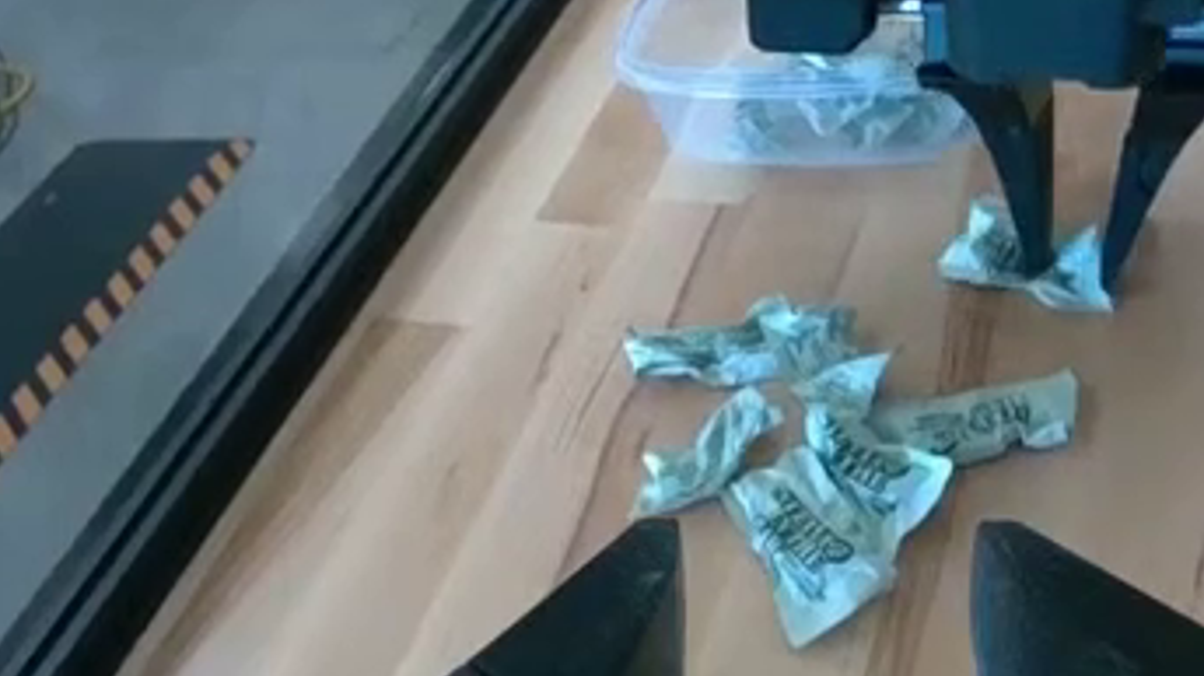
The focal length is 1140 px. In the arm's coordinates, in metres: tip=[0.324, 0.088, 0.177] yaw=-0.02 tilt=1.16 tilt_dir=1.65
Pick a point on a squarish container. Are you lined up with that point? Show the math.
Squarish container: at (754, 110)
Where the gripper would land if lowered straight down: below the picture
Gap right in the picture ≈ -0.031 m
Gap up in the picture ≈ 0.291 m
Picture right, in the arm's axes = (cos(yaw), sin(yaw)) = (cos(-0.02), sin(-0.02)) = (1.000, -0.020)
Picture up, in the arm's axes = (-sin(yaw), cos(yaw)) = (0.020, 1.000)
Move = gap right × picture right + gap up × picture up = -0.031 × (1.000, -0.020) + 0.291 × (0.020, 1.000) = (-0.025, 0.292) m
Goal = tip + move = (0.324, 0.088) + (-0.025, 0.292) = (0.299, 0.380) m
Distance to move = √((-0.025)² + 0.292²) = 0.293 m
Lined up (within 0.02 m)? 0.293 ≥ 0.02, so no
